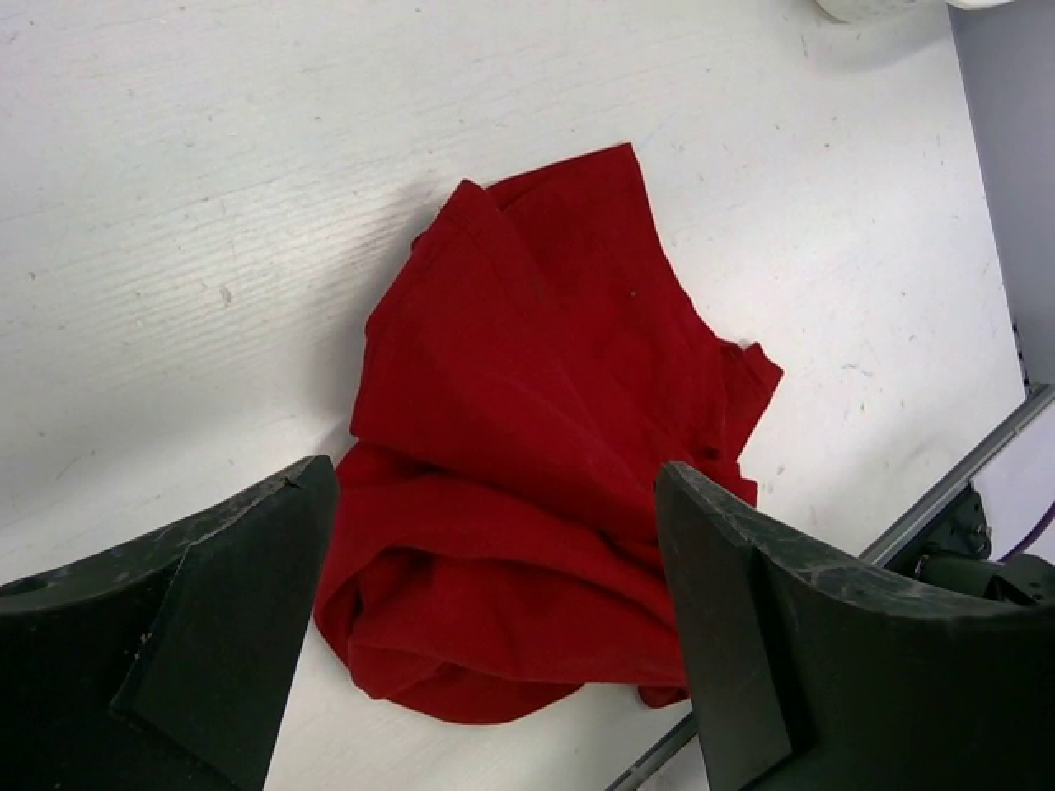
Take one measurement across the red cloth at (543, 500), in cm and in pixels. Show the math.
Actual size ≈ 31.6 cm
Edges: (501, 720), (612, 149)
Apparent size = √((612 − 501)² + (720 − 149)²) = 582 px
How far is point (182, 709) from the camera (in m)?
0.085
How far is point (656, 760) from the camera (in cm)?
41.1
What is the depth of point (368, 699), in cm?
32.0
